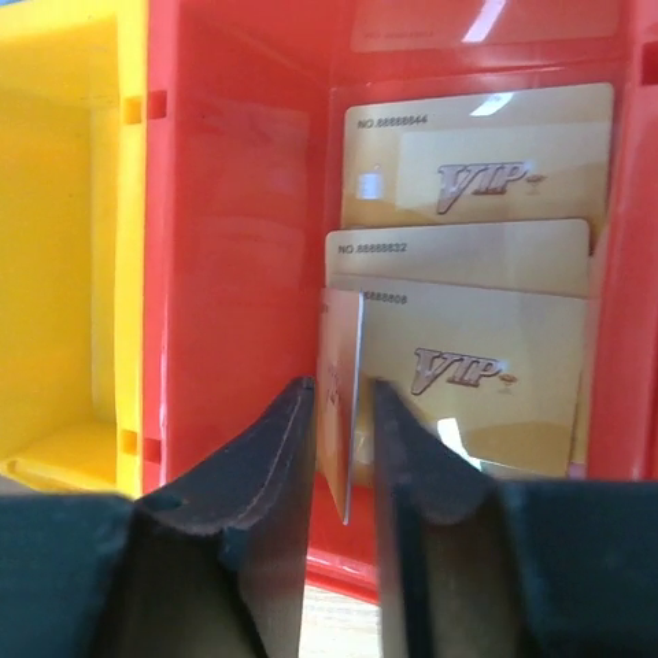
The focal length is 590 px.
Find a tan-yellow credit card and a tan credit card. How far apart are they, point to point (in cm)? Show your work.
Tan-yellow credit card: at (483, 156), depth ≈ 18.5 cm
Tan credit card: at (528, 257), depth ≈ 17.9 cm
Gap in the image plane ≈ 3.5 cm
Depth gap = 18.5 - 17.9 = 0.6 cm
Total distance = sqrt(gap in the image plane^2 + depth gap^2) = sqrt(3.5^2 + 0.6^2) = 3.6 cm
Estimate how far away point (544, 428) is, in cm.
17.8
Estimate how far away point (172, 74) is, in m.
0.144
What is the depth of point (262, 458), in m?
0.094
